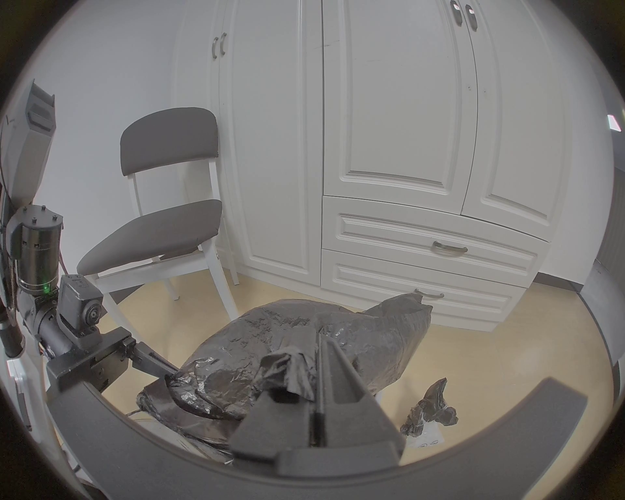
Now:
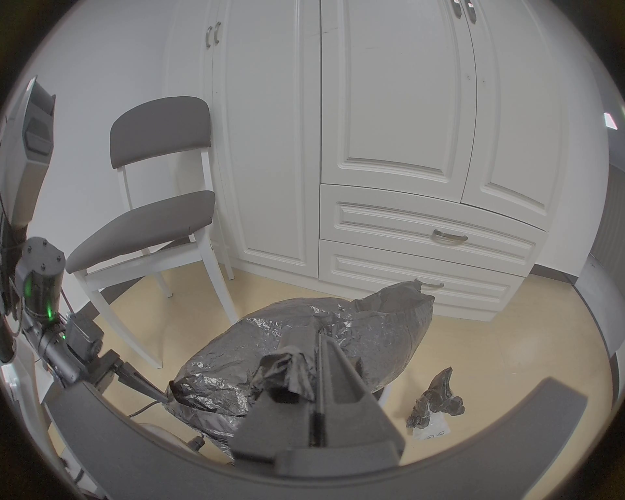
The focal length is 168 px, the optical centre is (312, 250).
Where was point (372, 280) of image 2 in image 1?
[373, 289]
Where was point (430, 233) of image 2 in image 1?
[430, 245]
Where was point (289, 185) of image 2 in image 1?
[293, 196]
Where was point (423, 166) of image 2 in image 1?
[423, 179]
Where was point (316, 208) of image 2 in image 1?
[319, 219]
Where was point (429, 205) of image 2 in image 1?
[429, 217]
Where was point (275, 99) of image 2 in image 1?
[279, 113]
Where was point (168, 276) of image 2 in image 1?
[175, 279]
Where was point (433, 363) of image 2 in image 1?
[431, 373]
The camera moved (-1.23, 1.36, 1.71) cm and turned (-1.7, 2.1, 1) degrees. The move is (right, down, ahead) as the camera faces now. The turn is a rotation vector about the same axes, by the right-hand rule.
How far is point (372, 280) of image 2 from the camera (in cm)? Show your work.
Same point in image 1: (373, 289)
Lens distortion: small
Without the rotation = (373, 289) rotated by (1.7, -2.1, -1) degrees = (366, 282)
Shift in x = 366 - 372 = -6 px, too small to triangulate
Depth by eye: about 57.9 cm
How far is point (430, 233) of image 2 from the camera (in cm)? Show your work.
Same point in image 1: (430, 245)
Lens distortion: too large to triangulate
Depth by eye: about 42.5 cm
